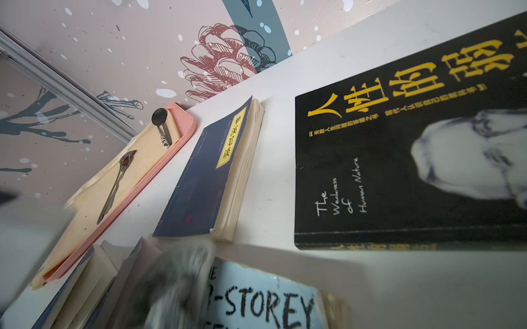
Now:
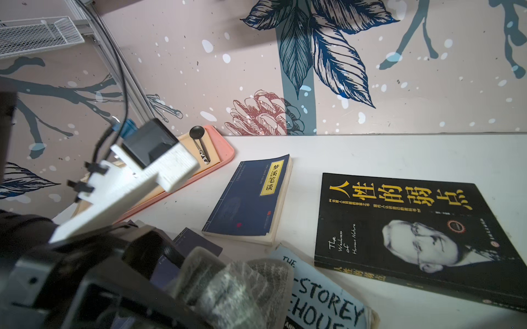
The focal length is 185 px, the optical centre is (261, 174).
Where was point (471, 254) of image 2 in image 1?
out of view
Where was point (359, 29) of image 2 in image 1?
out of view
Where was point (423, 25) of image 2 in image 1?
out of view
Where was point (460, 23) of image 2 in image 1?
out of view
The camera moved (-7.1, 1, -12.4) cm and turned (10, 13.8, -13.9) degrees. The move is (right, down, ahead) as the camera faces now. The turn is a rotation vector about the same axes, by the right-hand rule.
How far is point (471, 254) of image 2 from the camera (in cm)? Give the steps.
Same point in image 1: out of view, so can't triangulate
Depth ≈ 20.7 cm
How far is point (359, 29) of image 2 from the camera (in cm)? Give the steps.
Same point in image 1: out of view, so can't triangulate
Depth ≈ 37.1 cm
